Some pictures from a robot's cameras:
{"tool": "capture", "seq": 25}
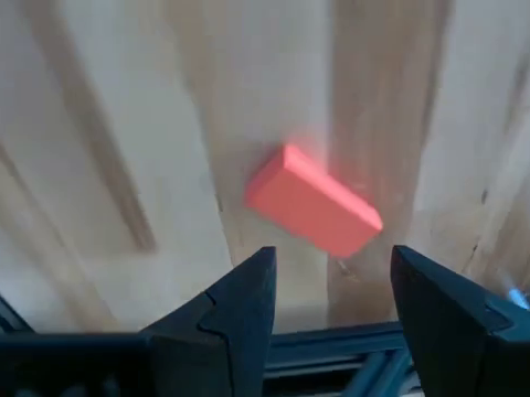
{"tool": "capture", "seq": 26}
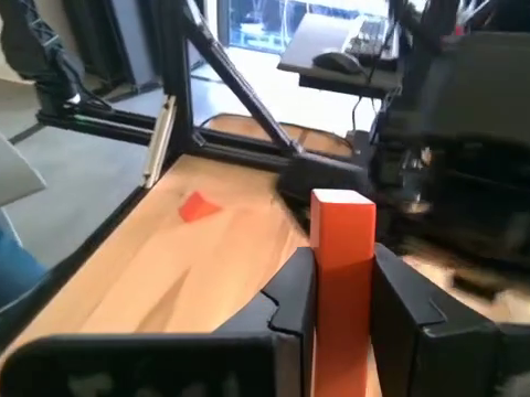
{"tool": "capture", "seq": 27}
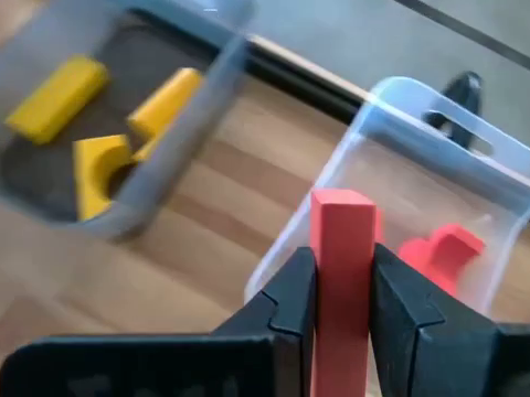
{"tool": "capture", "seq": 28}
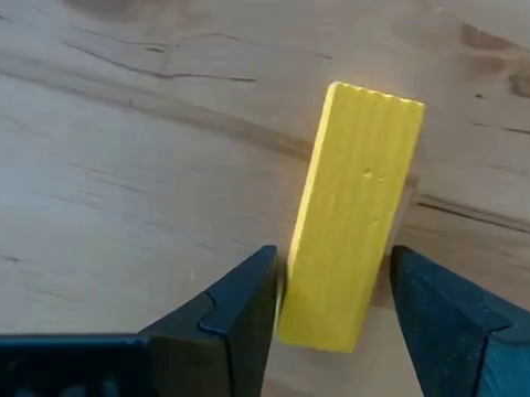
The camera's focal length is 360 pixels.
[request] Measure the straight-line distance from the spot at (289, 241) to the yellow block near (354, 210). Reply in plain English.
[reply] Straight-line distance, the spot at (289, 241) to the yellow block near (354, 210): 2.4 cm.
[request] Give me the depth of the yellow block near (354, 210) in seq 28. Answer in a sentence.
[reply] From where the picture was taken, the yellow block near (354, 210) in seq 28 is about 9.3 cm away.
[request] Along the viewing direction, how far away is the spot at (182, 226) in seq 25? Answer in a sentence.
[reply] Relative to the camera, the spot at (182, 226) in seq 25 sits at a depth of 18.2 cm.
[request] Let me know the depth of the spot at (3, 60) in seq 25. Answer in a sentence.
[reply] Measured from the camera, the spot at (3, 60) in seq 25 is 13.3 cm away.
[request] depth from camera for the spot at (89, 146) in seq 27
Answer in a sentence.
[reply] Along the camera's viewing axis, the spot at (89, 146) in seq 27 is 26.0 cm out.
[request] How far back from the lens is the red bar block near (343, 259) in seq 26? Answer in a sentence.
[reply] The distance from the camera to the red bar block near (343, 259) in seq 26 comes out to 9.0 cm.
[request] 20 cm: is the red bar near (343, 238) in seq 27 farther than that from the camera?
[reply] no
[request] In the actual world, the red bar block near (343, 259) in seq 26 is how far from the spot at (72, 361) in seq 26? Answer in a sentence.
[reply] Measured point to point, the red bar block near (343, 259) in seq 26 and the spot at (72, 361) in seq 26 are 6.6 cm apart.
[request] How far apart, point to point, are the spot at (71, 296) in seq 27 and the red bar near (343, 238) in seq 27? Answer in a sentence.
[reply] The direct distance between the spot at (71, 296) in seq 27 and the red bar near (343, 238) in seq 27 works out to 23.9 cm.
